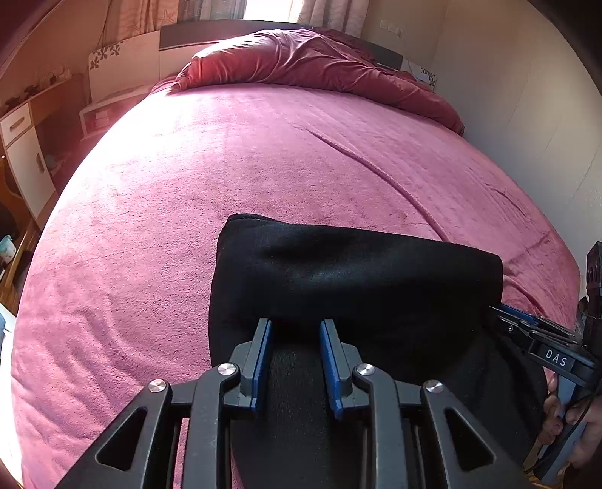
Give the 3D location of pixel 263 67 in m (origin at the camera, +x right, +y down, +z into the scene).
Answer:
(-0.144, -0.725, 0.728)

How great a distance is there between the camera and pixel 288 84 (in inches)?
31.66

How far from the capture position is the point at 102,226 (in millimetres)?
195

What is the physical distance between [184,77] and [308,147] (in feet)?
2.447

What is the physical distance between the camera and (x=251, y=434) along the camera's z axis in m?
0.080

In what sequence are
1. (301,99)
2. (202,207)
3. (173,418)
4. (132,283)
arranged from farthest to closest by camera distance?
(301,99)
(202,207)
(132,283)
(173,418)

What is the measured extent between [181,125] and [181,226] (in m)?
0.322

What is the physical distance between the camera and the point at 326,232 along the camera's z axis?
132mm

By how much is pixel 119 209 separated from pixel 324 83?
0.963 metres

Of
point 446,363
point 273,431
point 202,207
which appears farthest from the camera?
point 202,207

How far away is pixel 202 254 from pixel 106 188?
221 mm

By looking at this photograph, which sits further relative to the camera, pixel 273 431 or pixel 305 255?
pixel 305 255

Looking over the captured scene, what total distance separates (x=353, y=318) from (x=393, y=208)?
0.205m

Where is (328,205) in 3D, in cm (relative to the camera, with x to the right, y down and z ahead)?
(3.1, -4.4, 25.8)

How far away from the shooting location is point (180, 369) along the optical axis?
0.124 metres

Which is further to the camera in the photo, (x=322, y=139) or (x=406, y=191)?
(x=322, y=139)

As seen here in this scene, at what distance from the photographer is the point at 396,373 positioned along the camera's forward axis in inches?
4.58

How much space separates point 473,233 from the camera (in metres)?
0.293

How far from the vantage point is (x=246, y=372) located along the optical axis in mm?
70

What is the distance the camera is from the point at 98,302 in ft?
0.456

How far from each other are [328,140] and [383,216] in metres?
0.208

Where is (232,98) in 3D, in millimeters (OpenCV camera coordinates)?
(-196, -434, 560)
